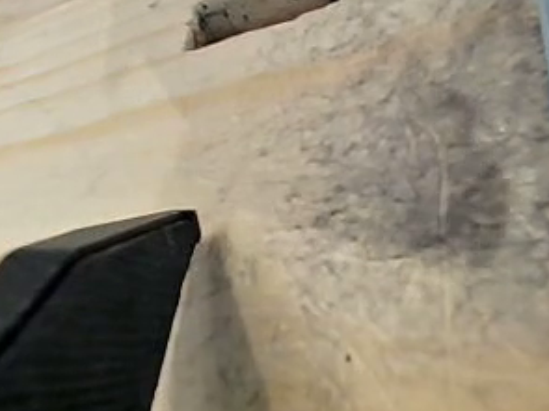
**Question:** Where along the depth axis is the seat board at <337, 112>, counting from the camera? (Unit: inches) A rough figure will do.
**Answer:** 4 in

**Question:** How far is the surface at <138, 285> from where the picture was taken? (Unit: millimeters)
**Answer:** 87 mm

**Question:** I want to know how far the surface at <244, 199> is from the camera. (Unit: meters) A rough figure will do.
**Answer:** 0.11 m

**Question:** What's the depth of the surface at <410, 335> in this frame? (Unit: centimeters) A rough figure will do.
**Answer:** 8 cm

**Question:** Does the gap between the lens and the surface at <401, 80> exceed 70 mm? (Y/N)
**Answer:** Y

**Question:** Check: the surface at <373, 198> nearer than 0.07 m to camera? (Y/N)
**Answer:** N

